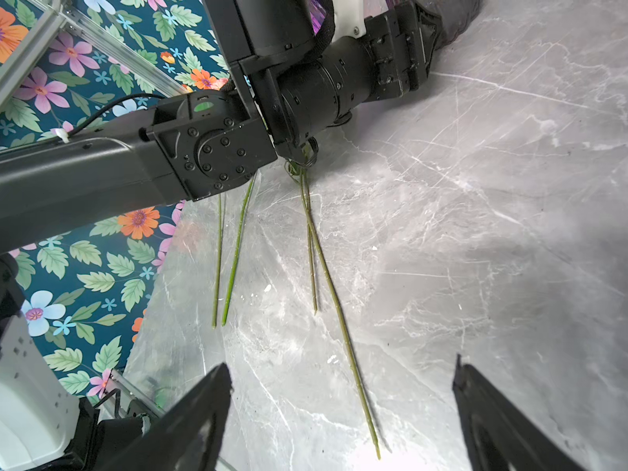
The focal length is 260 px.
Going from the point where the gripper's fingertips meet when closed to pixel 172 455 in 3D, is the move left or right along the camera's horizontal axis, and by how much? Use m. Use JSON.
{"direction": "left", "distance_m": 0.045}

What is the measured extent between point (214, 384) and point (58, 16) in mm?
977

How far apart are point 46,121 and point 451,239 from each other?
905mm

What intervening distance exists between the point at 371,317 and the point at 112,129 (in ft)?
0.825

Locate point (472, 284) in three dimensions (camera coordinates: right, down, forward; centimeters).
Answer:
(12.6, 3.6, 19.9)

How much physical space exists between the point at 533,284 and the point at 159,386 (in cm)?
59.4

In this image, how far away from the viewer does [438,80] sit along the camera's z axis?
0.947 ft

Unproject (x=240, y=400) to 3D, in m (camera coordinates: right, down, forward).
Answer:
(-0.089, 0.194, 0.349)

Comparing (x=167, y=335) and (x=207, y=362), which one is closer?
(x=207, y=362)

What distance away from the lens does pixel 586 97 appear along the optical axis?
0.589 ft

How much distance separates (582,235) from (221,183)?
10.31 inches

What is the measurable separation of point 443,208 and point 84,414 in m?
0.528

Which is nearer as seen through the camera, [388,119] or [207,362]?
[388,119]

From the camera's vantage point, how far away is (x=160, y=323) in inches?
24.14

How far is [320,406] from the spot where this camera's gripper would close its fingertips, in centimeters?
19.9

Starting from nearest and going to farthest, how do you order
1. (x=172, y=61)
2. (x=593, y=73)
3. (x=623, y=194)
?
1. (x=623, y=194)
2. (x=593, y=73)
3. (x=172, y=61)

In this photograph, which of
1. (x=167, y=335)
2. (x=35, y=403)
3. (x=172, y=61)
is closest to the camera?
(x=35, y=403)

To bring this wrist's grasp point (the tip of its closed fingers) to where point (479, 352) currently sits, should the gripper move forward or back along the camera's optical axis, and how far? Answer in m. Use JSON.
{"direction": "forward", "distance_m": 0.087}

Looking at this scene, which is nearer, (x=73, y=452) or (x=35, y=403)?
(x=35, y=403)

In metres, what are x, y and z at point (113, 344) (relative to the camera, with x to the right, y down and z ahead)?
(-0.497, 0.254, 0.730)

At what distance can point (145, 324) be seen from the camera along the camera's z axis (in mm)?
679

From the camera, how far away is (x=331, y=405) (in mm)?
255

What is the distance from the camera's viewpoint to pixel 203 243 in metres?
0.601

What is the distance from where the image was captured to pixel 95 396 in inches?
27.51

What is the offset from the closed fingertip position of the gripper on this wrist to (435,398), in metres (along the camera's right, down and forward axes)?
(0.083, 0.067, 0.098)

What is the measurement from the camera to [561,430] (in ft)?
0.466

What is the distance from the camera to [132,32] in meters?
0.721
